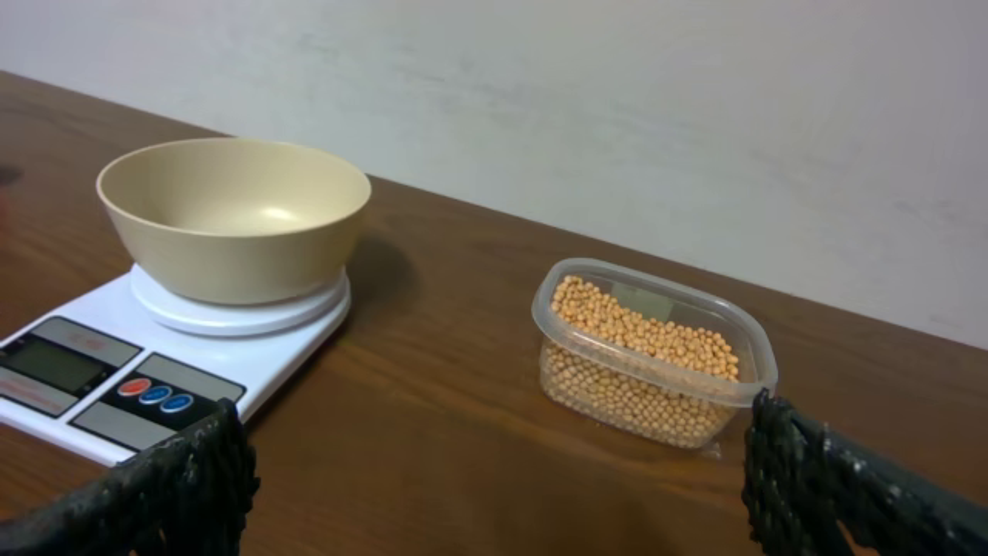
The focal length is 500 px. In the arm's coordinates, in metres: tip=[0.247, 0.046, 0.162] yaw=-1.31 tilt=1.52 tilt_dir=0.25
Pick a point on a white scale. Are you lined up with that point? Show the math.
White scale: at (121, 365)
Going straight down, the gripper lands: below the picture
Gap right in the picture ≈ -0.197 m
Gap up in the picture ≈ 0.163 m
Picture right, in the arm's axes = (cos(yaw), sin(yaw)) = (cos(-1.31), sin(-1.31)) = (0.258, -0.966)
Picture up, in the arm's axes = (-sin(yaw), cos(yaw)) = (0.966, 0.258)
Move = gap right × picture right + gap up × picture up = -0.197 × (0.258, -0.966) + 0.163 × (0.966, 0.258) = (0.107, 0.232) m
Goal = tip + move = (0.247, 0.046) + (0.107, 0.232) = (0.354, 0.278) m
Length of the move = √(0.107² + 0.232²) = 0.255 m
Lined up (within 0.02 m)? 0.255 ≥ 0.02, so no
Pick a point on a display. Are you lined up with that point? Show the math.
Display: at (42, 360)
Going straight down, the gripper lands: below the picture
Gap right in the picture ≈ -0.238 m
Gap up in the picture ≈ 0.159 m
Picture right, in the arm's axes = (cos(yaw), sin(yaw)) = (cos(-1.31), sin(-1.31)) = (0.258, -0.966)
Picture up, in the arm's axes = (-sin(yaw), cos(yaw)) = (0.966, 0.258)
Move = gap right × picture right + gap up × picture up = -0.238 × (0.258, -0.966) + 0.159 × (0.966, 0.258) = (0.092, 0.271) m
Goal = tip + move = (0.247, 0.046) + (0.092, 0.271) = (0.339, 0.317) m
Length of the move = √(0.092² + 0.271²) = 0.286 m
Lined up (within 0.02 m)? 0.286 ≥ 0.02, so no
